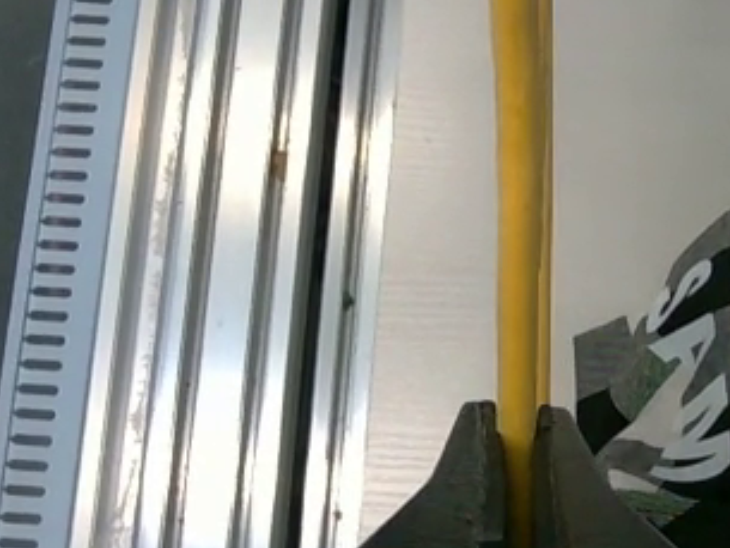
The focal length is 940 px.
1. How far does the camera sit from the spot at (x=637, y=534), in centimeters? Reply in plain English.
From where the picture was taken, the spot at (x=637, y=534) is about 8.9 centimeters away.
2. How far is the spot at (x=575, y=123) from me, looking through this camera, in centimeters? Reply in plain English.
The z-distance from the camera to the spot at (x=575, y=123) is 43.0 centimeters.
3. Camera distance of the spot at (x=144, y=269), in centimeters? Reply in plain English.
The range from the camera to the spot at (x=144, y=269) is 44.9 centimeters.
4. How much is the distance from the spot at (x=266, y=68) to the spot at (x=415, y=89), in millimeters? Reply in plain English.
A straight line from the spot at (x=266, y=68) to the spot at (x=415, y=89) would be 71 millimeters long.
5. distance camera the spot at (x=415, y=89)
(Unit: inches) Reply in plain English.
The estimated depth of the spot at (x=415, y=89) from the camera is 17.5 inches.
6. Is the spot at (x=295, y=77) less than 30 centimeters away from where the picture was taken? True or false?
False
